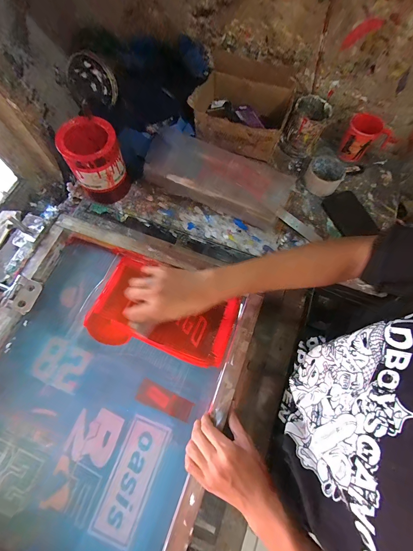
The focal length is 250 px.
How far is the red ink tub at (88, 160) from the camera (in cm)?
53.2
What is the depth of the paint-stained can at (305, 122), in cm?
63.1
